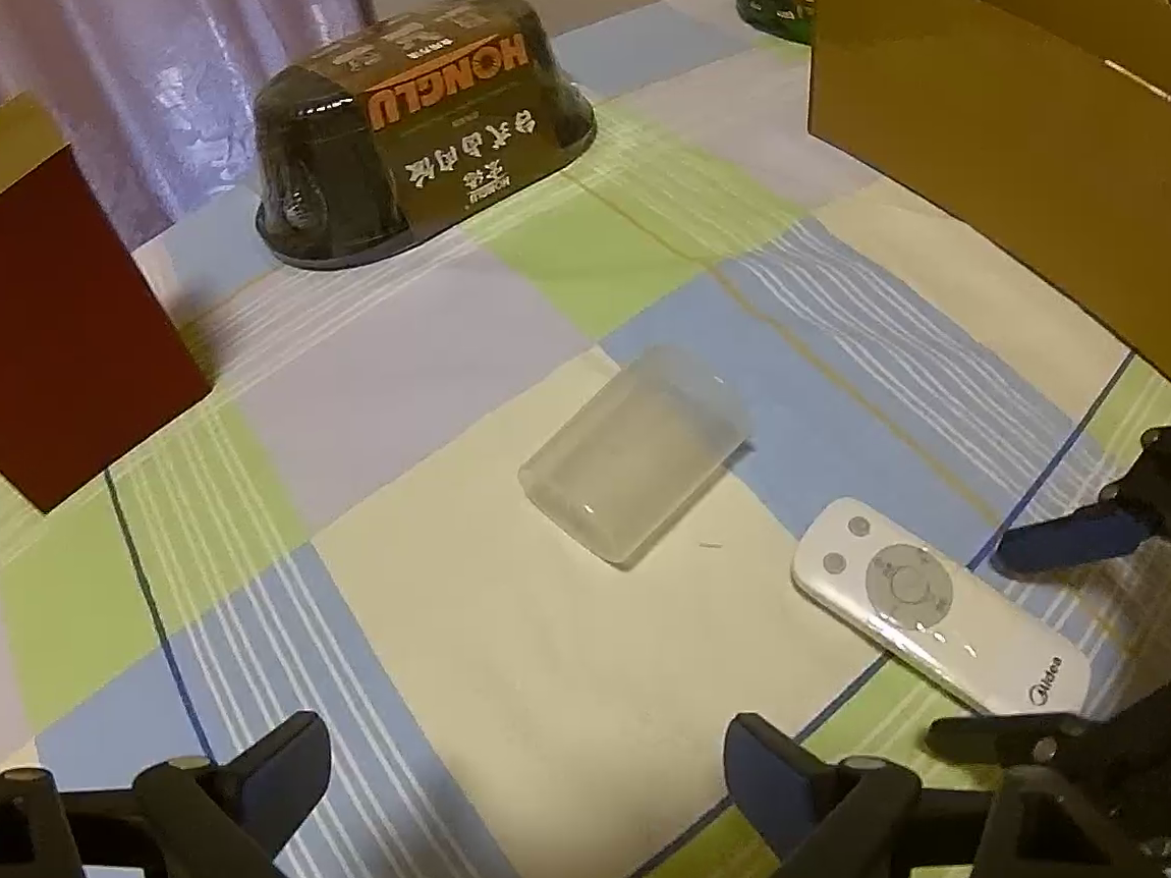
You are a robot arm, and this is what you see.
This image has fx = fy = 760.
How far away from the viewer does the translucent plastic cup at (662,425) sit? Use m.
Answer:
0.26
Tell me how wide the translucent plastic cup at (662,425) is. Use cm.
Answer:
5
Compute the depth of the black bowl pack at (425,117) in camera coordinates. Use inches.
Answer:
13
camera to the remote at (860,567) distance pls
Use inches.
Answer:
9
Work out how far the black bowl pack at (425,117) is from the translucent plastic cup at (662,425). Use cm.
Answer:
20
